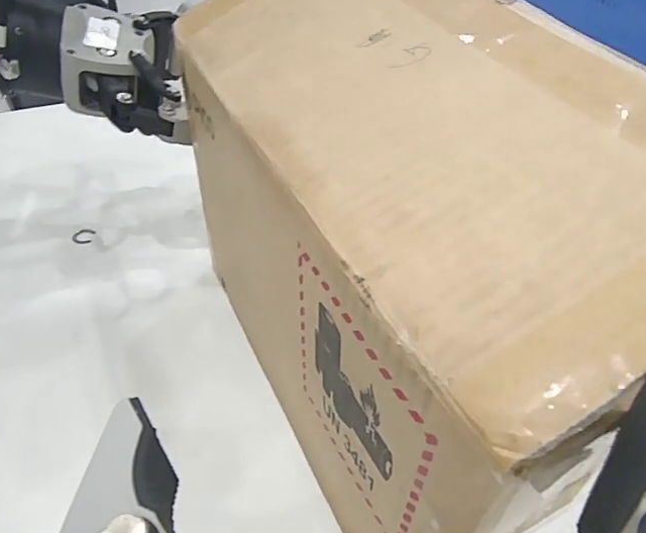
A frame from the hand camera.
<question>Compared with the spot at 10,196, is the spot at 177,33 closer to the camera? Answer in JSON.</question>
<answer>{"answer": true}</answer>
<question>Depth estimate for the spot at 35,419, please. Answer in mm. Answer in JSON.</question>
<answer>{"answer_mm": 290}</answer>
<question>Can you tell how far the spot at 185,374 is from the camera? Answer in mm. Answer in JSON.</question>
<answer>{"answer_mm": 318}</answer>
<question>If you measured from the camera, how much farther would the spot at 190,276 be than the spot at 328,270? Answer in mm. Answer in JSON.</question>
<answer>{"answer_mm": 231}</answer>
